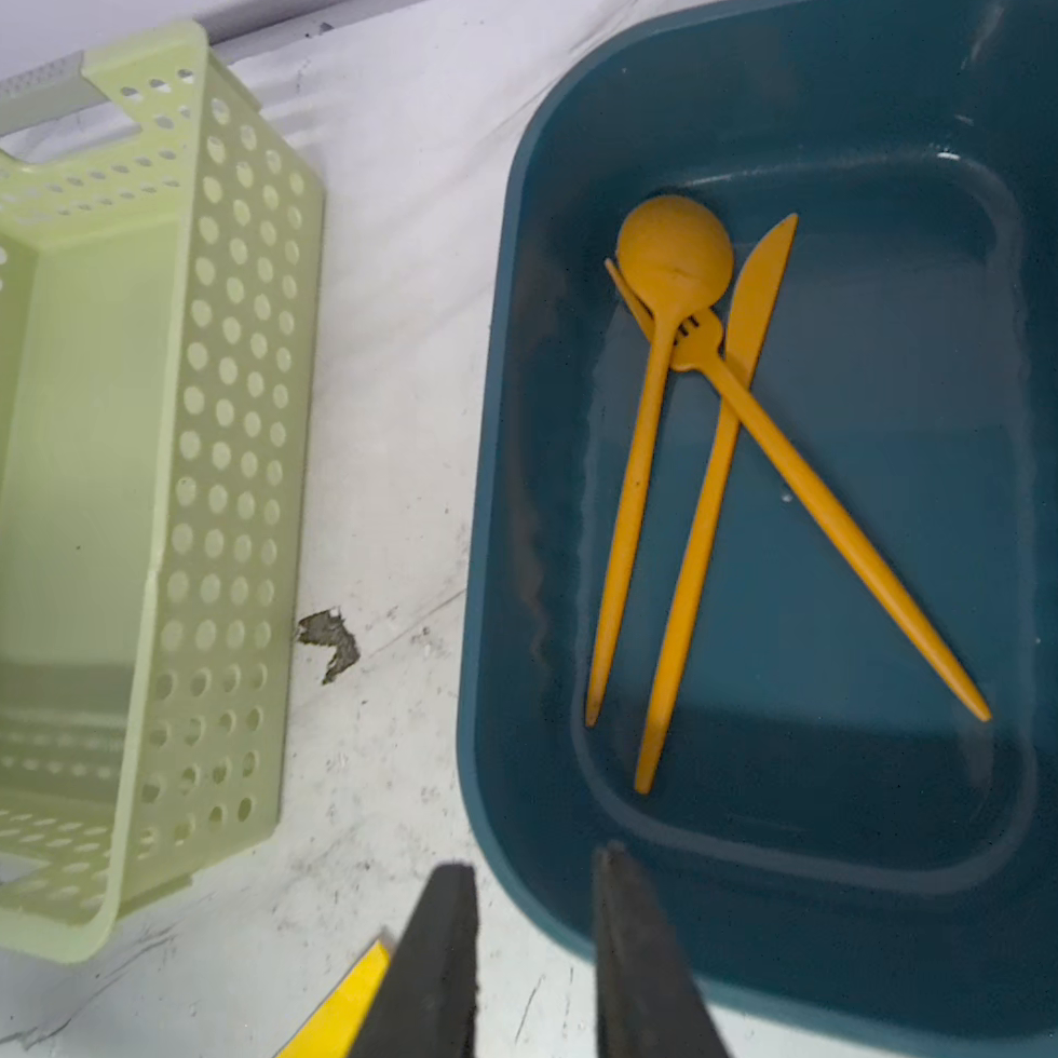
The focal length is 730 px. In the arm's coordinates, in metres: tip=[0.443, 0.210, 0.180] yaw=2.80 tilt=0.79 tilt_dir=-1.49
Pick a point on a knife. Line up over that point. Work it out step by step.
Knife: pixel (713, 483)
Spot straight below the gripper: (702, 761)
Offset right in the image ≈ 0.010 m
Offset up in the image ≈ 0.083 m
Image right, in the arm's axes = (cos(yaw), sin(yaw)) = (cos(2.80), sin(2.80)) = (-0.942, 0.335)
Image up, in the arm's axes = (-sin(yaw), cos(yaw)) = (-0.335, -0.942)
Move = offset right × image right + offset up × image up = 0.010 × (-0.942, 0.335) + 0.083 × (-0.335, -0.942) = (-0.037, -0.075) m
New position = tip + move = (0.443, 0.210) + (-0.037, -0.075) = (0.406, 0.135) m
Distance to move = √((-0.037)² + (-0.075)²) = 0.084 m
Already lined up (within 0.02 m)? 0.084 ≥ 0.02, so no
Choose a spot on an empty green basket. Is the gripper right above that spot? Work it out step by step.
Empty green basket: pixel (16, 493)
Spot straight below the gripper: (702, 761)
Offset right in the image ≈ -0.337 m
Offset up in the image ≈ 0.111 m
Image right, in the arm's axes = (cos(yaw), sin(yaw)) = (cos(2.80), sin(2.80)) = (-0.942, 0.335)
Image up, in the arm's axes = (-sin(yaw), cos(yaw)) = (-0.335, -0.942)
Move = offset right × image right + offset up × image up = -0.337 × (-0.942, 0.335) + 0.111 × (-0.335, -0.942) = (0.280, -0.217) m
New position = tip + move = (0.443, 0.210) + (0.280, -0.217) = (0.723, -0.007) m
Distance to move = √(0.280² + (-0.217)²) = 0.354 m
Lined up (within 0.02 m)? 0.354 ≥ 0.02, so no
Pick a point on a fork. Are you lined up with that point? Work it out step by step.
Fork: pixel (826, 504)
Spot straight below the gripper: (702, 761)
Offset right in the image ≈ 0.044 m
Offset up in the image ≈ 0.073 m
Image right, in the arm's axes = (cos(yaw), sin(yaw)) = (cos(2.80), sin(2.80)) = (-0.942, 0.335)
Image up, in the arm's axes = (-sin(yaw), cos(yaw)) = (-0.335, -0.942)
Move = offset right × image right + offset up × image up = 0.044 × (-0.942, 0.335) + 0.073 × (-0.335, -0.942) = (-0.066, -0.054) m
New position = tip + move = (0.443, 0.210) + (-0.066, -0.054) = (0.377, 0.156) m
Distance to move = √((-0.066)² + (-0.054)²) = 0.085 m
Lined up (within 0.02 m)? 0.085 ≥ 0.02, so no
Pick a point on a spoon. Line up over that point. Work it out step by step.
Spoon: pixel (675, 245)
Spot straight below the gripper: (702, 761)
Offset right in the image ≈ 0.004 m
Offset up in the image ≈ 0.158 m
Image right, in the arm's axes = (cos(yaw), sin(yaw)) = (cos(2.80), sin(2.80)) = (-0.942, 0.335)
Image up, in the arm's axes = (-sin(yaw), cos(yaw)) = (-0.335, -0.942)
Move = offset right × image right + offset up × image up = 0.004 × (-0.942, 0.335) + 0.158 × (-0.335, -0.942) = (-0.057, -0.147) m
New position = tip + move = (0.443, 0.210) + (-0.057, -0.147) = (0.386, 0.063) m
Distance to move = √((-0.057)² + (-0.147)²) = 0.158 m
Already lined up (within 0.02 m)? 0.158 ≥ 0.02, so no
